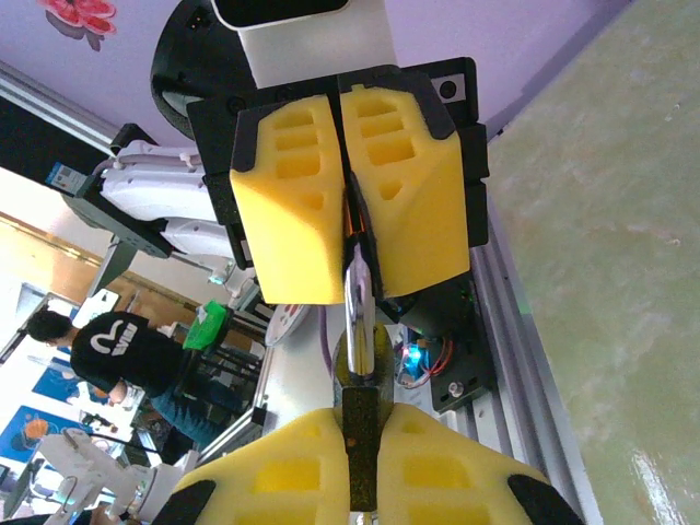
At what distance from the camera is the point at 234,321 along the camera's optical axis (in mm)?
3053

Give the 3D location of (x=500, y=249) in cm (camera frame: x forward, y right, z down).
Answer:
(45.3, 15.7, -1.4)

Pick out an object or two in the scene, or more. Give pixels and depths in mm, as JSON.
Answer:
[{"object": "slim silver key", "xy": [357, 317], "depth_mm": 77}]

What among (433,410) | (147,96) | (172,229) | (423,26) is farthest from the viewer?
(147,96)

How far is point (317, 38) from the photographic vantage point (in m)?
0.138

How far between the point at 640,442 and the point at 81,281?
3822 millimetres

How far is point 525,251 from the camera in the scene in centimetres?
40.8

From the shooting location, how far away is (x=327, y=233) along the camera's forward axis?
0.079 m

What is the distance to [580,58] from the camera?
482 mm

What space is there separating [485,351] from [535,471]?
0.328 m

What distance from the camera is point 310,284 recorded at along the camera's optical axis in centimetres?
8.8

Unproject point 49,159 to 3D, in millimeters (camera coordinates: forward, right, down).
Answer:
(799, -575, -198)

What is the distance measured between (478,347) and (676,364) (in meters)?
0.157

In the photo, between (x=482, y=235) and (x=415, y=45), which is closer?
(x=482, y=235)

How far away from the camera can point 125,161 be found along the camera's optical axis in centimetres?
38.9

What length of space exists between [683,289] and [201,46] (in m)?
0.313

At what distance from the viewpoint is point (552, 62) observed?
0.568 m
